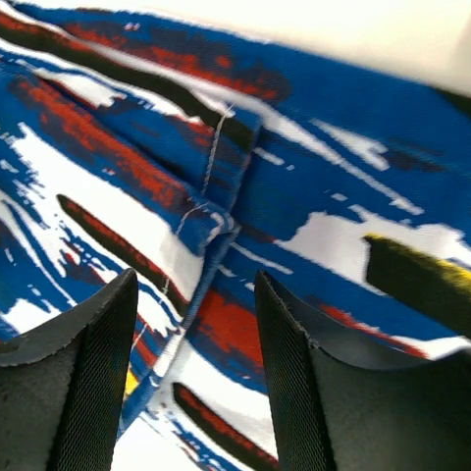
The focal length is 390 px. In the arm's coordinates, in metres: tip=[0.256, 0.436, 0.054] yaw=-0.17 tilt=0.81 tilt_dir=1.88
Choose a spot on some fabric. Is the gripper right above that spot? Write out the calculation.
Fabric: at (194, 156)
Going straight down, the gripper lands at: (212, 271)
Gap right in the image: about -0.009 m
Gap up in the image: about 0.048 m
Image right, in the arm's axes = (cos(yaw), sin(yaw)) = (cos(-0.17), sin(-0.17)) = (0.986, -0.169)
Image up, in the arm's axes = (-sin(yaw), cos(yaw)) = (0.169, 0.986)
Move = gap right * image right + gap up * image up = -0.009 * (0.986, -0.169) + 0.048 * (0.169, 0.986) = (-0.001, 0.049) m
Target = tip + move = (0.256, 0.436) + (-0.001, 0.049) = (0.255, 0.485) m
Length of the move = sqrt((-0.001)^2 + 0.049^2) = 0.049 m
Lined up (within 0.02 m)? 0.049 >= 0.02, so no
